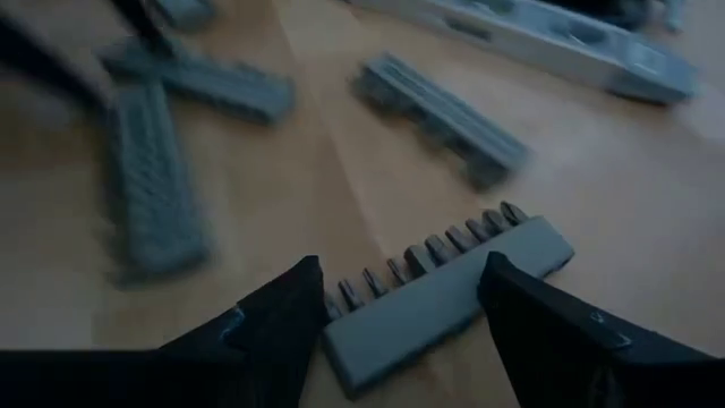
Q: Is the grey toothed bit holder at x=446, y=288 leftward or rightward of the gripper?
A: right
